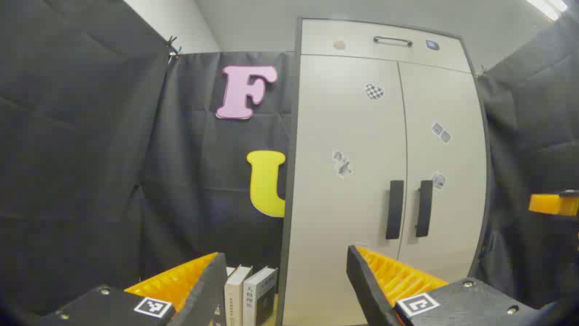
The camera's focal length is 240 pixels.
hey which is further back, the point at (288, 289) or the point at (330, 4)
the point at (330, 4)
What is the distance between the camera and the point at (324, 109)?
0.532 m
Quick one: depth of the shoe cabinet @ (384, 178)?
0.507 m
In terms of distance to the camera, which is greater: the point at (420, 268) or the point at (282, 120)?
the point at (282, 120)
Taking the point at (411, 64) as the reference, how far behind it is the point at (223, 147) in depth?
0.483 m
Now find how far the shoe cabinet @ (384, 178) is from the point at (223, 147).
0.737 m
